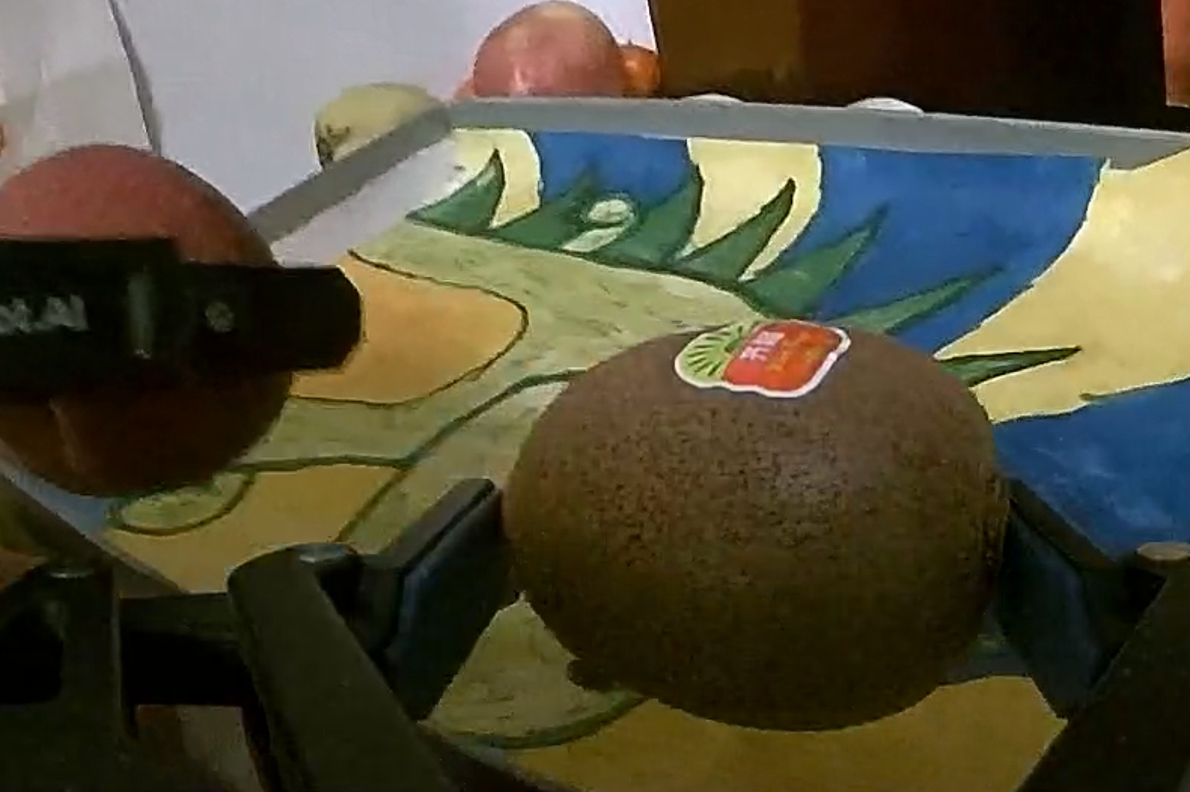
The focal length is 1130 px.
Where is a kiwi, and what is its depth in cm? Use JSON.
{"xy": [759, 521], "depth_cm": 10.9}
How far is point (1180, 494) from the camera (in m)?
0.23
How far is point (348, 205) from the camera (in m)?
0.42
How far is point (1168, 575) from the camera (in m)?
0.09
